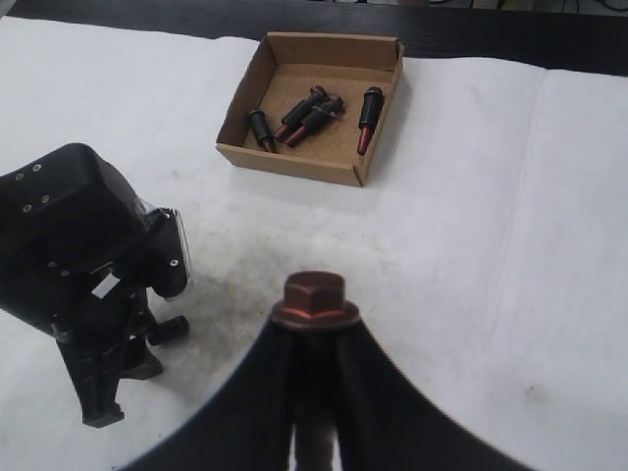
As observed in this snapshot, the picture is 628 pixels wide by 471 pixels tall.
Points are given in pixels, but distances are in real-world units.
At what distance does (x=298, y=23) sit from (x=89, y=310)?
16.55 inches

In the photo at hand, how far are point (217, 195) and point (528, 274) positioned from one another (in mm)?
307

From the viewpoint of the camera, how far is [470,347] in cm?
37.9

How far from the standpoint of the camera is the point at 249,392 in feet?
0.262

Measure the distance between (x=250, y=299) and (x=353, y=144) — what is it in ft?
0.607

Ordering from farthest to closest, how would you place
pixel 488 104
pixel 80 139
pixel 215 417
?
pixel 80 139 > pixel 488 104 > pixel 215 417

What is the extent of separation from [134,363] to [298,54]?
359 millimetres

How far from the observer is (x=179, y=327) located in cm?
44.0

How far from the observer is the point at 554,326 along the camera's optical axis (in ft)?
1.214

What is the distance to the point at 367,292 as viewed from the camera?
421 millimetres

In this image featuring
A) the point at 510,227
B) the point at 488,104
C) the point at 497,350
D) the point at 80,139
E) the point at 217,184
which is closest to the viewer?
the point at 497,350

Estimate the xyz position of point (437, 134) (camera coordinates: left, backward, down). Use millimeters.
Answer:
(-120, -469, -77)

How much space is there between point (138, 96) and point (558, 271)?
50.9 centimetres

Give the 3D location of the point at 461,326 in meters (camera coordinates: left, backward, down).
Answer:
(-0.119, -0.388, 0.090)

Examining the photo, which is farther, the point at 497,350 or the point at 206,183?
the point at 206,183

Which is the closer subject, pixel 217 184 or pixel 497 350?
pixel 497 350

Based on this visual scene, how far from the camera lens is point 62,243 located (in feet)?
0.920

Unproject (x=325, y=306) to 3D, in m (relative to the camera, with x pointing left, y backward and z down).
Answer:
(-0.003, -0.108, 0.021)

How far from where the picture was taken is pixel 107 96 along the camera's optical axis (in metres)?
0.624

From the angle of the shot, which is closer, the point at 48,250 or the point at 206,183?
the point at 48,250

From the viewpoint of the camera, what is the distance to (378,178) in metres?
0.467

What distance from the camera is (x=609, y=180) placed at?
40.6 centimetres

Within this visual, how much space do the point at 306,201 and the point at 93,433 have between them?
284 mm
